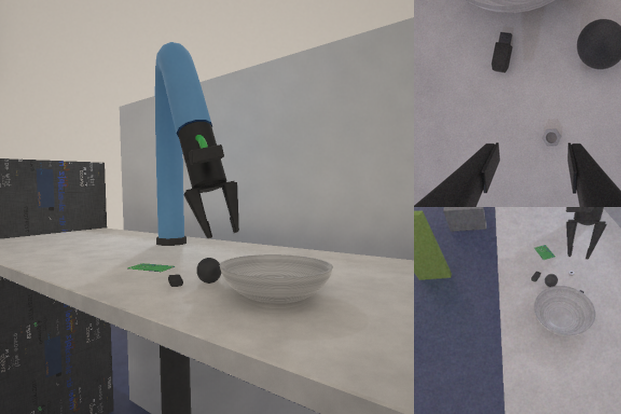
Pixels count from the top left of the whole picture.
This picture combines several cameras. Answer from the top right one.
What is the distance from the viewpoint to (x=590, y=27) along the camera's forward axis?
0.165 metres

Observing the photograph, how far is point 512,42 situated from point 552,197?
0.163m

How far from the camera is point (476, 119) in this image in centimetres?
23.2

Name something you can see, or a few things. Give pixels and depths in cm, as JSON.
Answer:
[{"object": "nut", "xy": [547, 141], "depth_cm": 20.0}, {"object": "ball", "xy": [602, 44], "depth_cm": 15.7}, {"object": "plug", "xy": [502, 53], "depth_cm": 21.7}]

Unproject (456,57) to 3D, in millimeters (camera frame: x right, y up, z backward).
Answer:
(-66, 51, -244)

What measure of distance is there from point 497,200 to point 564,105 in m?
0.118

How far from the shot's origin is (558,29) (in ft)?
0.694

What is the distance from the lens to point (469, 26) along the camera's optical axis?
0.242m

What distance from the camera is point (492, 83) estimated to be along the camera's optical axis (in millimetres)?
229

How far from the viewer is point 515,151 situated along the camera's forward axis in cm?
21.6

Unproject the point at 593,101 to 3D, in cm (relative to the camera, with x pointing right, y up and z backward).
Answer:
(7.3, 0.2, -19.6)

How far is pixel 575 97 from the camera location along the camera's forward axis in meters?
0.202

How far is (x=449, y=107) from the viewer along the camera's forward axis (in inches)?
9.55
